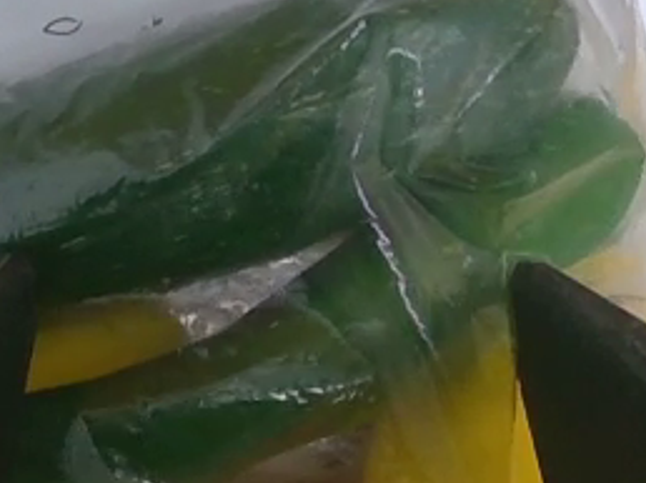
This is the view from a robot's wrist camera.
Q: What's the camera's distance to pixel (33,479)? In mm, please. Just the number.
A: 156
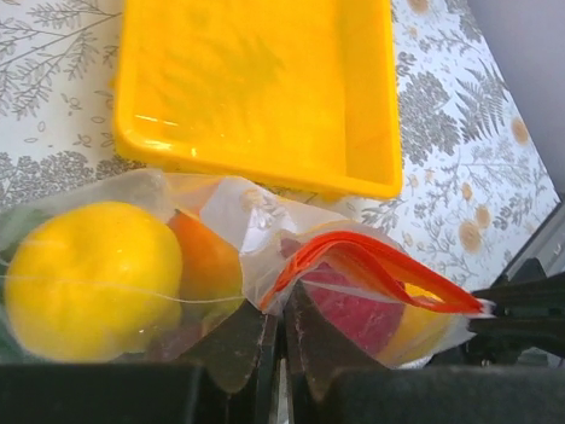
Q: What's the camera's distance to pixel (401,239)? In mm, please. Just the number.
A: 493
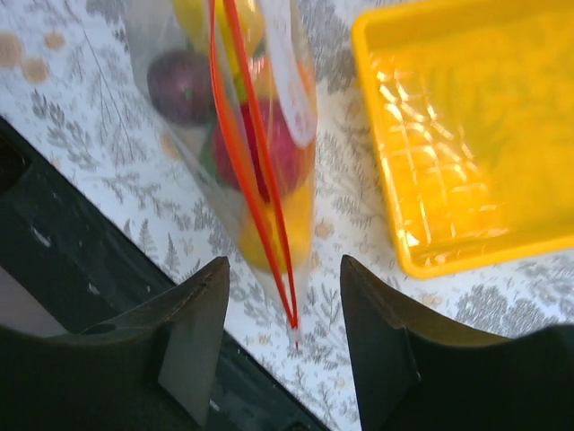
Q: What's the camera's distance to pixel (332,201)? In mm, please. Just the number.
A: 379
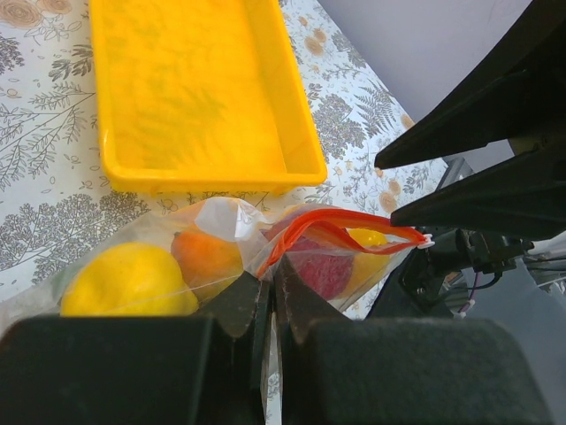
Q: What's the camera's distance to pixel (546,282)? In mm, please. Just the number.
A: 731
